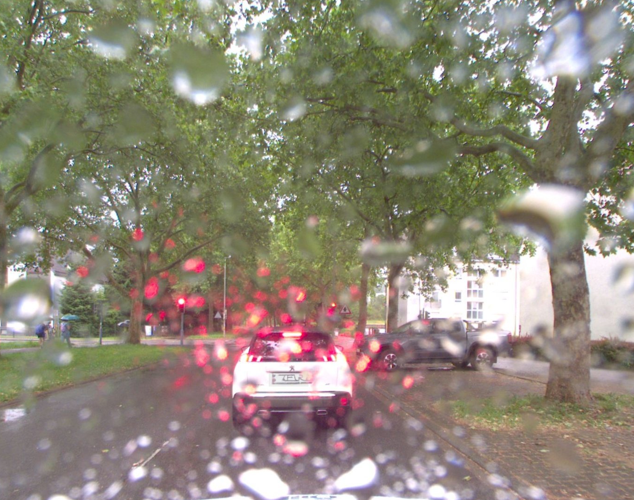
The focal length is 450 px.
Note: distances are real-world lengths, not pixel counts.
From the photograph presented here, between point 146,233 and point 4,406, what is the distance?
24716mm

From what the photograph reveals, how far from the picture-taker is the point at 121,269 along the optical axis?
57.3m

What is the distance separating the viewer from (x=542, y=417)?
266 inches

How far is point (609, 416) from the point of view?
6780mm

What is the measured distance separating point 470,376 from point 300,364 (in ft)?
30.2

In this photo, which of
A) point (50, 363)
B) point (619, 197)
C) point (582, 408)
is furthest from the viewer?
point (50, 363)

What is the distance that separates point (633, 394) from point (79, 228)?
18.3 meters

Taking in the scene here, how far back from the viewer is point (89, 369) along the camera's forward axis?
12.9 meters

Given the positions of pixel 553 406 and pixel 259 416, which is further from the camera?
pixel 553 406

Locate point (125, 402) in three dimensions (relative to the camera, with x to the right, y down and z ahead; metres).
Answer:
(-3.72, 2.87, 8.16)

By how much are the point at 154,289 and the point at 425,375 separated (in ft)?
186

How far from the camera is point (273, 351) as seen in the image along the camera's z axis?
6.18 meters

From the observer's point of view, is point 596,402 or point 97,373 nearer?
point 596,402

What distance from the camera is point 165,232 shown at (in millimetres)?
31164

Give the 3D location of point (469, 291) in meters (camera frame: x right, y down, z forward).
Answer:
(19.37, 5.44, 58.85)

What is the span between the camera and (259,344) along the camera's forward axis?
619 centimetres

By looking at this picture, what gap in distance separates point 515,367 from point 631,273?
1241cm

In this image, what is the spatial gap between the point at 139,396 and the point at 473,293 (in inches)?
2039

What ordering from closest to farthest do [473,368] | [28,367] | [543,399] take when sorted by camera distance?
[543,399]
[28,367]
[473,368]

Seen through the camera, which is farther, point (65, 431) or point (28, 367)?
point (28, 367)

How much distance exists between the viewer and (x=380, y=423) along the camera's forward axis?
236 inches

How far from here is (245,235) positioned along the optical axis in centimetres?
3053

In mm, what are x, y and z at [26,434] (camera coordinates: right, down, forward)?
(-4027, 2497, 5719)
